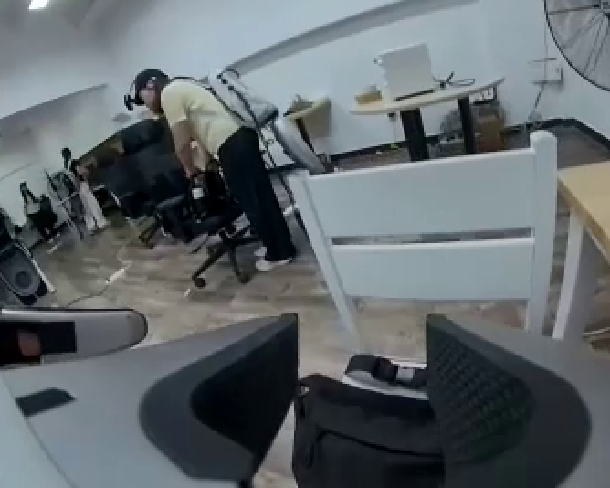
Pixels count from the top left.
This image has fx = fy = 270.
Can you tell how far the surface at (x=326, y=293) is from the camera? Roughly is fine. around 1.5 m
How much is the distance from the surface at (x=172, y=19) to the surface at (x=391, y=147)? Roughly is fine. around 3.4 m
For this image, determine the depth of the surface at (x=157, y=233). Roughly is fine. around 3.6 m
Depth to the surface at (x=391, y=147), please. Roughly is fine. around 2.9 m
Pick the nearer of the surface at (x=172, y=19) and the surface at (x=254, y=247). the surface at (x=254, y=247)
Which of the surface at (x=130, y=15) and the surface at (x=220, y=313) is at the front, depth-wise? the surface at (x=220, y=313)
